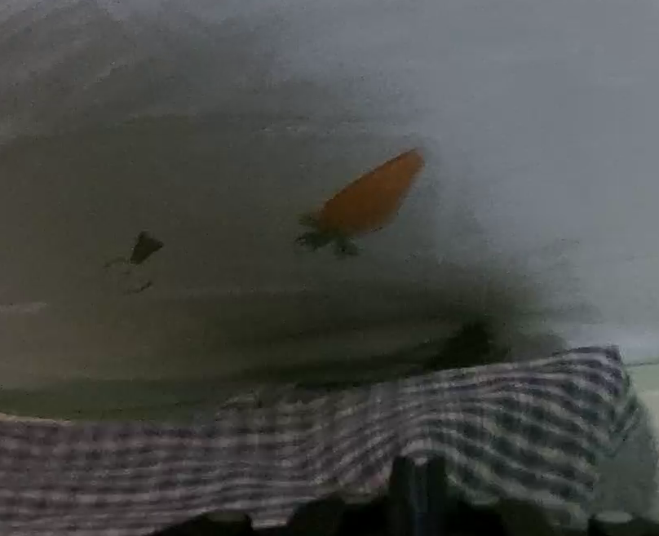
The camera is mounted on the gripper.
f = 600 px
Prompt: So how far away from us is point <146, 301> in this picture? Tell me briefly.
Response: In this image, the depth of point <146, 301> is roughly 349 mm.

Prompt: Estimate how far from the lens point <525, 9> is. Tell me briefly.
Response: The depth of point <525, 9> is 211 mm.

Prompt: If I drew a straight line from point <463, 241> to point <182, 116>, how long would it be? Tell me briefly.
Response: distance from point <463, 241> to point <182, 116> is roughly 145 mm

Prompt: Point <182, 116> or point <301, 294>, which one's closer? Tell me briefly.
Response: Between point <301, 294> and point <182, 116>, the one that comes first in depth is point <182, 116>.

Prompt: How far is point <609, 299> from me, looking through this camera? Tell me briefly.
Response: The camera is separated from point <609, 299> by 313 mm.

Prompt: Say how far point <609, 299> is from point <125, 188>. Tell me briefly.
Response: Measured point to point, point <609, 299> and point <125, 188> are 264 mm apart.

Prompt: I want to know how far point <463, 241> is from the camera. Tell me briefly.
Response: From where the picture was taken, point <463, 241> is about 291 mm away.

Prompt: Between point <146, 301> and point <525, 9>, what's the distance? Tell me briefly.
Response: The distance from point <146, 301> to point <525, 9> is 257 mm.

